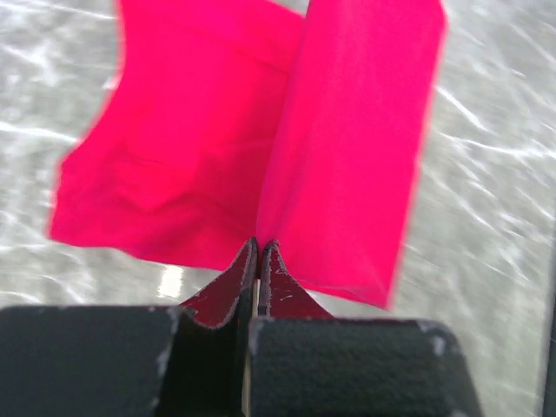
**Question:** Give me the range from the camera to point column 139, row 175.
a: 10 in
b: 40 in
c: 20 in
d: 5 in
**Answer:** a

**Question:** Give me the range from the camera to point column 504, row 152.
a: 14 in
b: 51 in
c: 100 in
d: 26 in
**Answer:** a

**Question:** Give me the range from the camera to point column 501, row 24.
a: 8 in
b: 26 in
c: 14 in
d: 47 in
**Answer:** c

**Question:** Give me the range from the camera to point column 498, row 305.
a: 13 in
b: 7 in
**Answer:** a

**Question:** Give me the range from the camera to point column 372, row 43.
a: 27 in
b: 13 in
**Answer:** b

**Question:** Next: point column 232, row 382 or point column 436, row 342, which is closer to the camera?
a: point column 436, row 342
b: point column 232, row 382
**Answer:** a

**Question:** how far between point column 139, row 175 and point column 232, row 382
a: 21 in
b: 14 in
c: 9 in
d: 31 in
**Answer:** c

